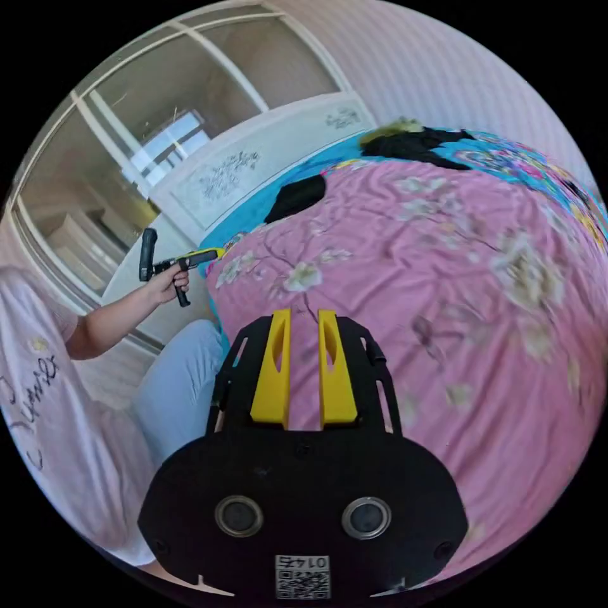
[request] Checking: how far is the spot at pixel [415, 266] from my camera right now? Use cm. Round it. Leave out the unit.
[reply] 23
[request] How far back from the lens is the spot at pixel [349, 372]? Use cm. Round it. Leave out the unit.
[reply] 7
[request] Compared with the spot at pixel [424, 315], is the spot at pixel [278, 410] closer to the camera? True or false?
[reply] True.
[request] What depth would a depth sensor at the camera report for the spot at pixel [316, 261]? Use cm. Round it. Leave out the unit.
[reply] 32
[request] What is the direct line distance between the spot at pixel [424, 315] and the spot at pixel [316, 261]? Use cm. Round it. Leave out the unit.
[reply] 21
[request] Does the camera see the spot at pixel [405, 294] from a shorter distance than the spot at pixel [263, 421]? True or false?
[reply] False.
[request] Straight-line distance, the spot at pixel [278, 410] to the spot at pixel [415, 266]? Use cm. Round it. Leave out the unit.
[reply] 27
